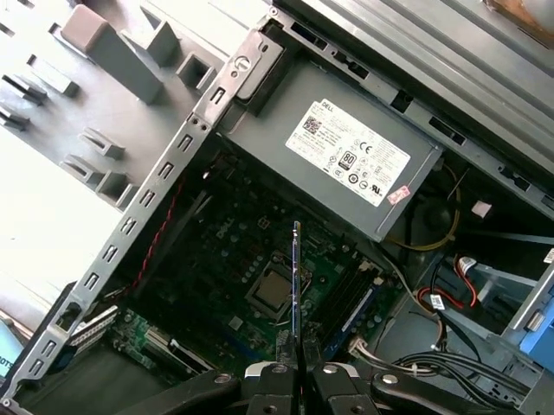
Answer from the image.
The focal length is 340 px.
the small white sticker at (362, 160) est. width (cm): 4.2
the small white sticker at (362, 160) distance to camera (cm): 23.7
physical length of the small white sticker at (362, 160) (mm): 77
